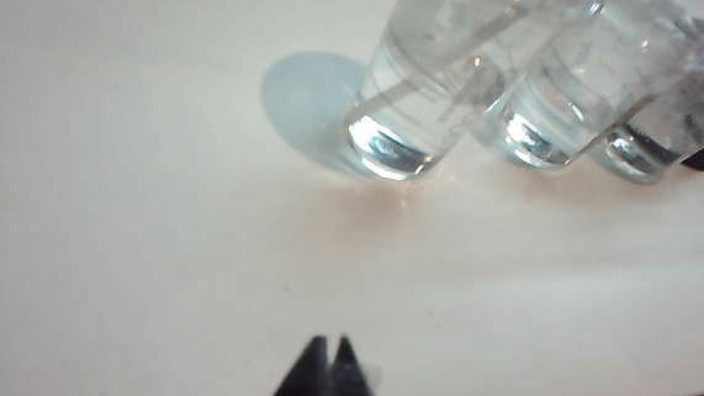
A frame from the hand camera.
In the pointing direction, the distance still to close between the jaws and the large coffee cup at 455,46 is 7.3 inches.
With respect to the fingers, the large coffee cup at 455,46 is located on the right.
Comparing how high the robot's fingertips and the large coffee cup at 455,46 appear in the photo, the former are lower.
